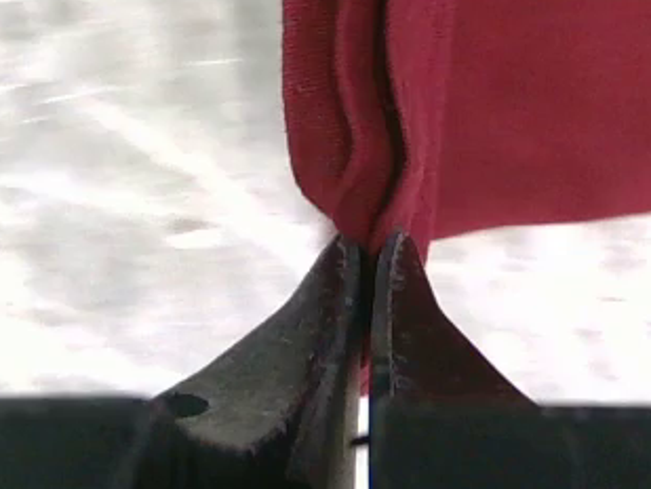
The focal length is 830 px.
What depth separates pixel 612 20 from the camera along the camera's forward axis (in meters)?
0.18

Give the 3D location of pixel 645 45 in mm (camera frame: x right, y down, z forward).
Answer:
(74, -46, 183)

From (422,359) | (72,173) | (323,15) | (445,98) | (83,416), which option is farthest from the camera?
(72,173)

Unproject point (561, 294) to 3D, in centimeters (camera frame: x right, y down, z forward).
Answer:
(6.8, 1.4, 23.5)

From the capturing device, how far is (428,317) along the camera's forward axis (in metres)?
0.10

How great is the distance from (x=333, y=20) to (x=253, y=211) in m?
0.07

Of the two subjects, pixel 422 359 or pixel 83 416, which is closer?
pixel 83 416

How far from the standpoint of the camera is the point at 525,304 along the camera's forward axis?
237 millimetres

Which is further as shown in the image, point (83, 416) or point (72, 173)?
point (72, 173)

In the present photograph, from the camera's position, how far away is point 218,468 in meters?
0.05

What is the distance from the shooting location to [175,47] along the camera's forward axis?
0.649 feet

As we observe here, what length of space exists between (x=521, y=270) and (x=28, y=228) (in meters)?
0.13

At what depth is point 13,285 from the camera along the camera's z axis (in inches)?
8.93

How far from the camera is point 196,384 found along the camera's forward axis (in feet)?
0.28

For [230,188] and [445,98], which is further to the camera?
[230,188]

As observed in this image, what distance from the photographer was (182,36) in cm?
19.7

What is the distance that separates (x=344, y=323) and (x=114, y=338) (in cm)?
14.5

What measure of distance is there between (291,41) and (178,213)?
0.231 ft

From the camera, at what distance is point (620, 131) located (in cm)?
19.3

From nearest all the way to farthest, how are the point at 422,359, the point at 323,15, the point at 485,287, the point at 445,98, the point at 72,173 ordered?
the point at 422,359
the point at 323,15
the point at 445,98
the point at 72,173
the point at 485,287

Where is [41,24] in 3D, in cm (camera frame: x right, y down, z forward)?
(-6.6, -5.1, 19.4)
